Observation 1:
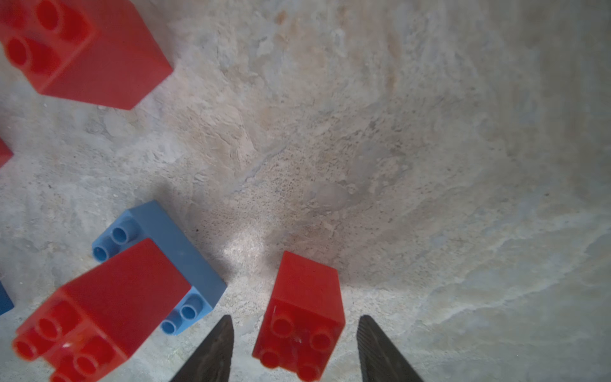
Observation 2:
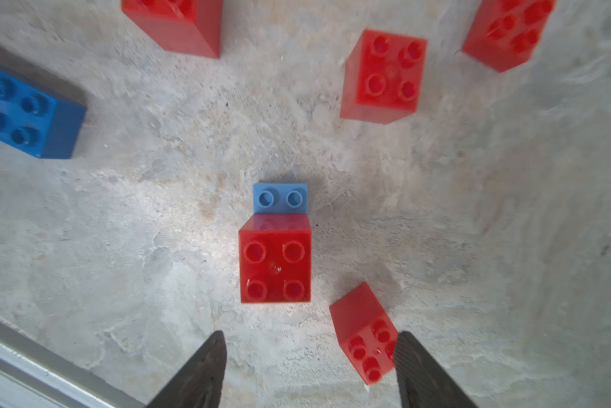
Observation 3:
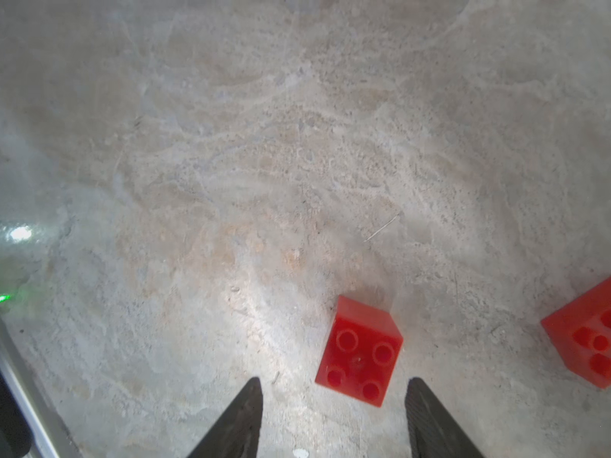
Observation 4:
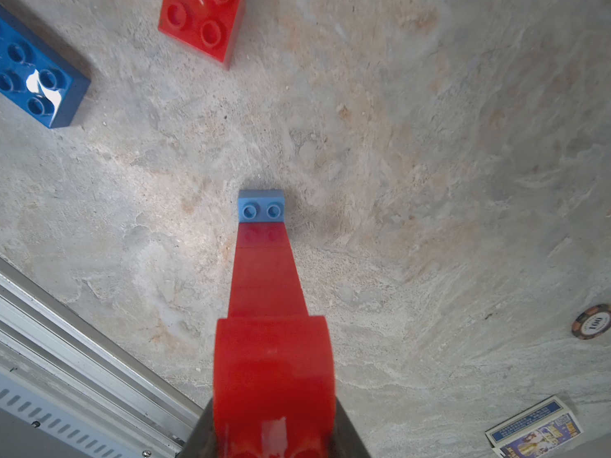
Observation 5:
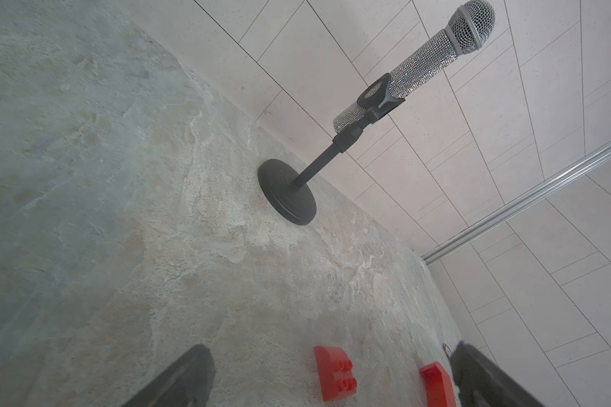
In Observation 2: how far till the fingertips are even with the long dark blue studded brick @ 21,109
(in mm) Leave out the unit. 64
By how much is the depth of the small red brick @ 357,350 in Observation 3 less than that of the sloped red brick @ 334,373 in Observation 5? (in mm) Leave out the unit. 127
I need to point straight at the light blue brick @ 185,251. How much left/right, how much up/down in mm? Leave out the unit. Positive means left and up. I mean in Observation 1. [+62, +12]
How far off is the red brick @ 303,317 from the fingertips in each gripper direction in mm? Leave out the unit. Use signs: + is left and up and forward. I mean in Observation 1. [-2, +11, -6]
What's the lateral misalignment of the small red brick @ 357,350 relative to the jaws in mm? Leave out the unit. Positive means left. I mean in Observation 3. -10
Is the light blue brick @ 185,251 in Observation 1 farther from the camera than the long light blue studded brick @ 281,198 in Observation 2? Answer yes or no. No.
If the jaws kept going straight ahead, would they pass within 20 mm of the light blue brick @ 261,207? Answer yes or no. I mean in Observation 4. No.
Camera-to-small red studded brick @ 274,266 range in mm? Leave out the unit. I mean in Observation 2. 106
